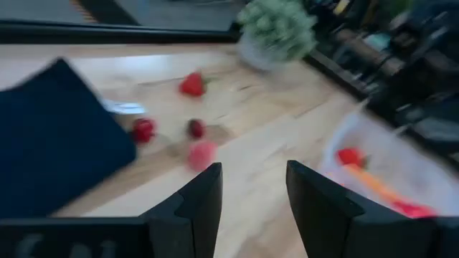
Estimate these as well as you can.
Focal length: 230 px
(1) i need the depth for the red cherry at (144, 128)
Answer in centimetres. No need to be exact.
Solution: 22 centimeters
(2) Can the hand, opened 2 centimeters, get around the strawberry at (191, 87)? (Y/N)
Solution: N
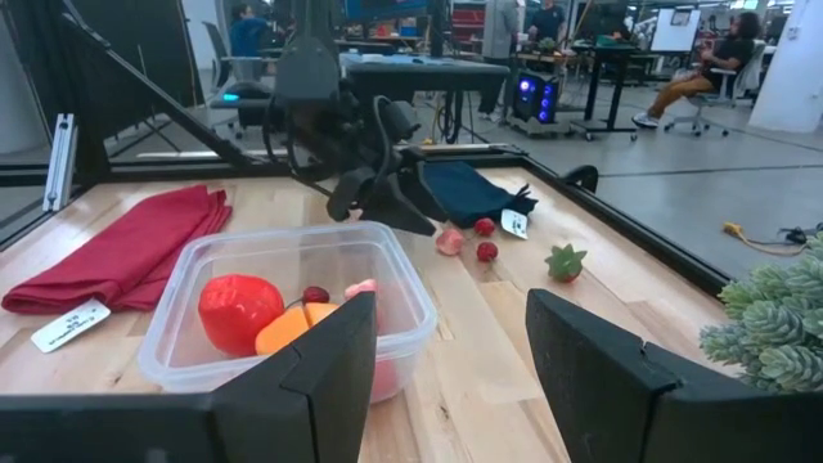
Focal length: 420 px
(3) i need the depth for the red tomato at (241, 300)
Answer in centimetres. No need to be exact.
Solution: 30 centimeters
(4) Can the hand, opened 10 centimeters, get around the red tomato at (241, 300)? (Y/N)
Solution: Y
